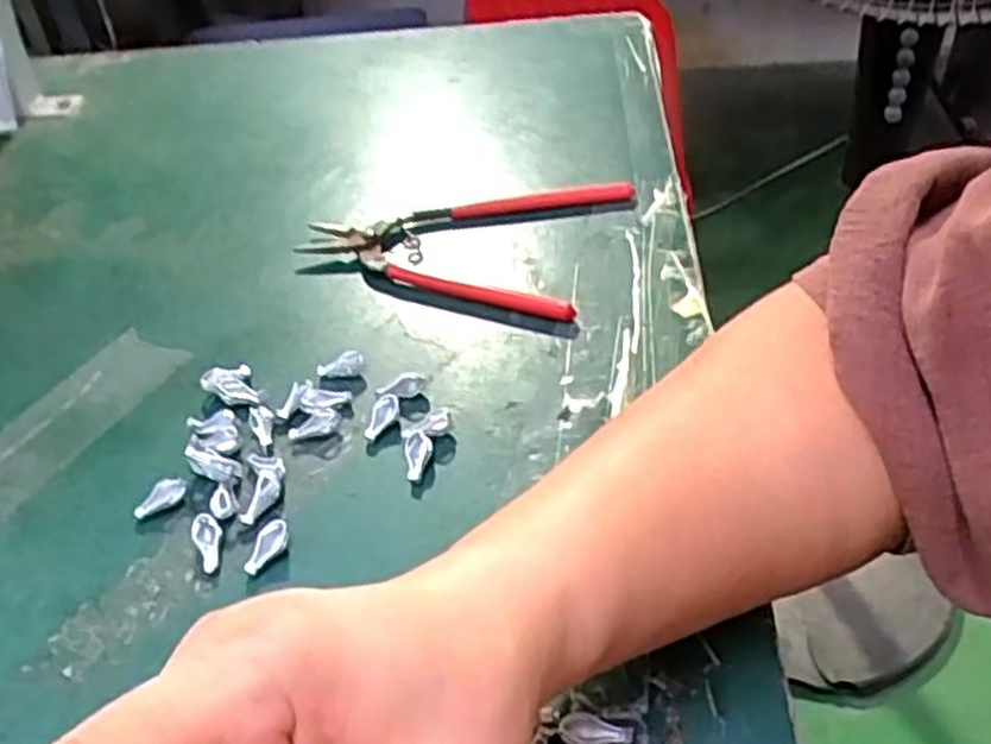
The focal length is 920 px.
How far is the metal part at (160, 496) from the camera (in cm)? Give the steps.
Edge pixels: (133, 510), (187, 488)
True size parallel to the image plane ~ 2.2 cm
Size in the image = sqrt((187 - 133)**2 + (510 - 488)**2) = 58 px
Depth = focal length * true size / size in the image = 920 * 2.2 / 58 = 34.9 cm
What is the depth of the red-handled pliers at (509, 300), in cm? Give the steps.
Edge pixels: (293, 249), (632, 200)
True size parallel to the image plane ~ 17.7 cm
Size in the image = sqrt((632 - 293)**2 + (249 - 200)**2) = 343 px
Depth = focal length * true size / size in the image = 920 * 17.7 / 343 = 47.5 cm
